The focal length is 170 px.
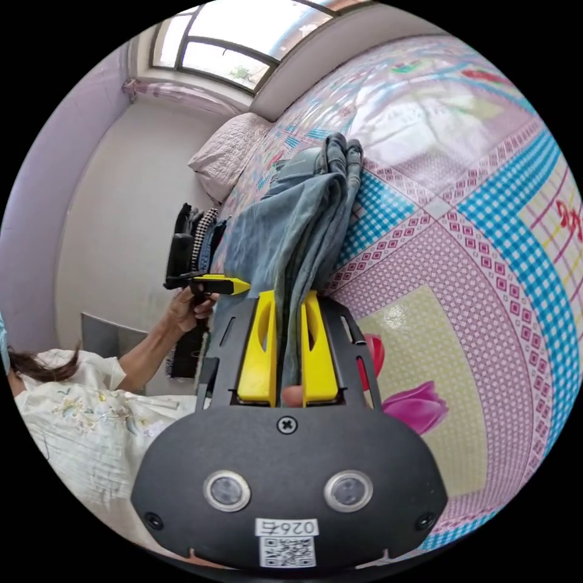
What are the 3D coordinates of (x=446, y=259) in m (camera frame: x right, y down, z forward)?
(0.113, -0.029, 0.095)

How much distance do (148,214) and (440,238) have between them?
7.177ft

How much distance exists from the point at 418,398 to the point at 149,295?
2.274 m

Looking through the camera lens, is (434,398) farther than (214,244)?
No

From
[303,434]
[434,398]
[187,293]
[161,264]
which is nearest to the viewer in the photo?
[303,434]

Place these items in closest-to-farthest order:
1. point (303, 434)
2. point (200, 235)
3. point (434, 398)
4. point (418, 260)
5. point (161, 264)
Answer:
point (303, 434)
point (434, 398)
point (418, 260)
point (200, 235)
point (161, 264)

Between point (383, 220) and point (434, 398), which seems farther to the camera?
point (383, 220)

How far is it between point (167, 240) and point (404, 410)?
2138 mm

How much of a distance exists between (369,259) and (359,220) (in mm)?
48

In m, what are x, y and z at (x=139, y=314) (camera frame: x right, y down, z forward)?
(-1.794, 0.184, 1.564)

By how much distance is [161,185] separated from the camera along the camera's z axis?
126.5cm

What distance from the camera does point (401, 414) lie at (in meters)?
0.094

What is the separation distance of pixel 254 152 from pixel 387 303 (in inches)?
72.67

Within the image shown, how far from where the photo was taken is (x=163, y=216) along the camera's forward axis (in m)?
1.406

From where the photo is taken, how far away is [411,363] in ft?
0.332

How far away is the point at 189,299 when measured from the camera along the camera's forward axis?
287mm

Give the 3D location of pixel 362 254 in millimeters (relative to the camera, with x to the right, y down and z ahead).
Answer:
(67, -42, 155)

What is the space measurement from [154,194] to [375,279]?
7.103 feet

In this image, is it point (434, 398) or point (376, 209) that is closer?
point (434, 398)

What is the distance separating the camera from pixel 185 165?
4.289 feet

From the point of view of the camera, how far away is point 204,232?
850mm

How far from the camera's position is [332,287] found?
0.566 ft

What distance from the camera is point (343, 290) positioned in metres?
0.163
